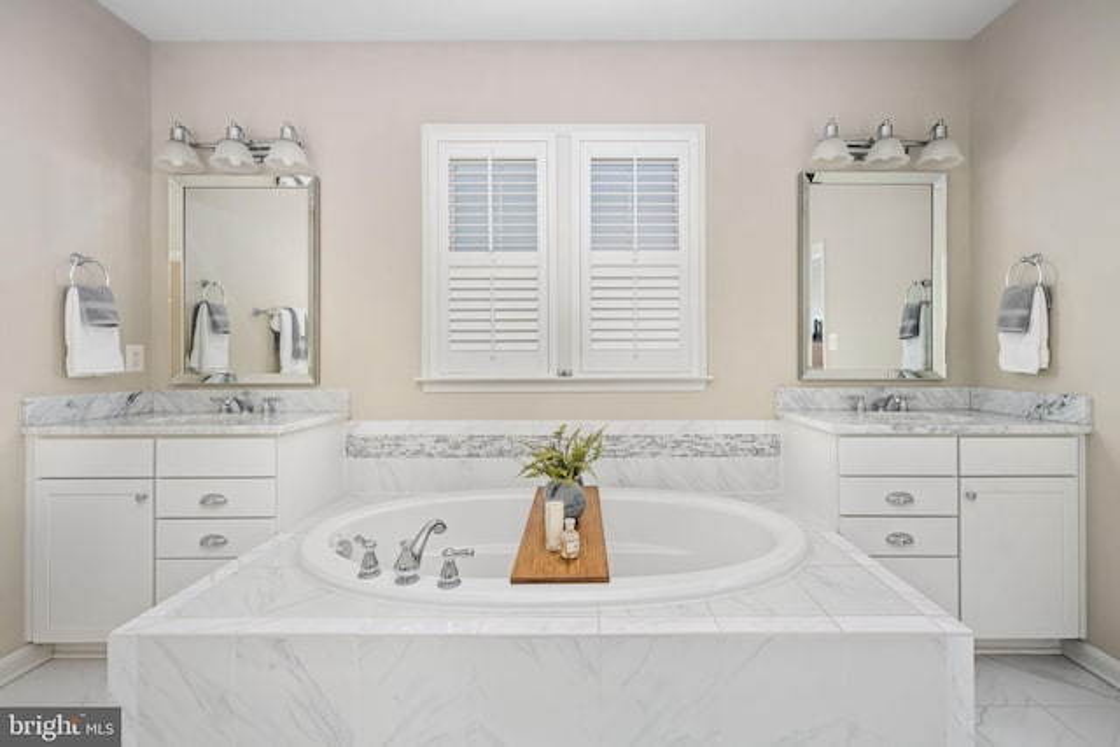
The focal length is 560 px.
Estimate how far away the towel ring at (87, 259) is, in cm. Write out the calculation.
Edge pixels: (70, 272), (107, 272)
Real size ≈ 15.8 cm
Size in pixels = 107 - 70 = 37 px
Distance = focal length * real size / size in pixels = 560 * 15.8 / 37 = 239.1 cm
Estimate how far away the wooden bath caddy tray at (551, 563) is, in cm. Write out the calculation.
Edge pixels: (509, 575), (610, 575)
Real size ≈ 28.2 cm
Size in pixels = 610 - 509 = 101 px
Distance = focal length * real size / size in pixels = 560 * 28.2 / 101 = 156.4 cm
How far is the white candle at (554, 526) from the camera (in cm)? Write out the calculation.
Edge pixels: (554, 499), (554, 552)
Real size ≈ 16.1 cm
Size in pixels = 552 - 499 = 53 px
Distance = focal length * real size / size in pixels = 560 * 16.1 / 53 = 170.1 cm
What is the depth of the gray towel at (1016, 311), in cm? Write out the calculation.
Edge pixels: (1019, 284), (1011, 333)
Real size ≈ 20.6 cm
Size in pixels = sqrt((1019 - 1011)^2 + (333 - 284)^2) = 50 px
Distance = focal length * real size / size in pixels = 560 * 20.6 / 50 = 230.7 cm
